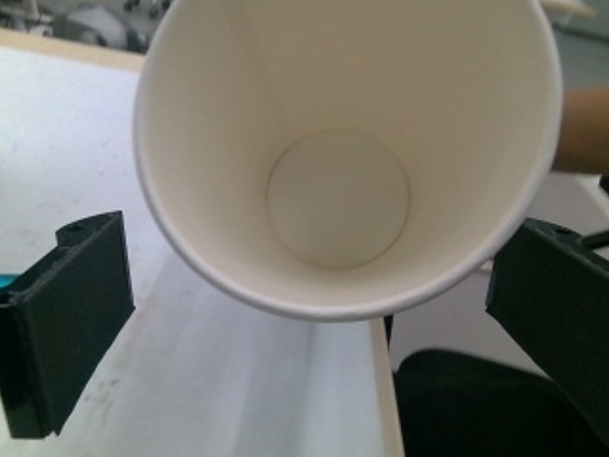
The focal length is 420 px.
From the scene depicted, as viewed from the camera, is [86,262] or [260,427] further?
[260,427]

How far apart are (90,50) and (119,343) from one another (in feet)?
1.577

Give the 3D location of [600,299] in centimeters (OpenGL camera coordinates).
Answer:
(5.1, -1.2, -7.5)

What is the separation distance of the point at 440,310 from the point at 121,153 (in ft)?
3.647

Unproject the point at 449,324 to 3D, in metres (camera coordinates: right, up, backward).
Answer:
(0.418, -0.277, -1.237)

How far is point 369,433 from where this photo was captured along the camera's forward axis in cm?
22.3

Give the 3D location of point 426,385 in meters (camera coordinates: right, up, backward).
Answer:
(0.119, -0.154, -0.416)

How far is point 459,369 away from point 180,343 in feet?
1.175

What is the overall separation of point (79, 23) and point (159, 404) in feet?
6.660

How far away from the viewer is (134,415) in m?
0.199

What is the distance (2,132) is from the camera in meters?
0.351

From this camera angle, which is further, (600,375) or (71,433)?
(71,433)

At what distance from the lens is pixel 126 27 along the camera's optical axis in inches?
71.16

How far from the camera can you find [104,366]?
21.4cm

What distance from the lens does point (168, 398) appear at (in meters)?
0.210

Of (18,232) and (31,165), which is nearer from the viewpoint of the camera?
(18,232)

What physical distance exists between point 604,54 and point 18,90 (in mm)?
4417

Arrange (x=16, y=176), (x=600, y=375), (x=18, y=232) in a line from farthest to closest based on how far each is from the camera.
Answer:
1. (x=16, y=176)
2. (x=18, y=232)
3. (x=600, y=375)

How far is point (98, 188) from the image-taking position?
1.062ft

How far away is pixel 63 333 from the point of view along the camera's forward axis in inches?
2.75

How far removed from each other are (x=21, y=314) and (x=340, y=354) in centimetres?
21.7

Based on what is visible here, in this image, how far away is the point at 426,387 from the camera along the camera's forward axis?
412 millimetres

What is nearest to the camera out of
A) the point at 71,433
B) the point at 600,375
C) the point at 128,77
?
the point at 600,375
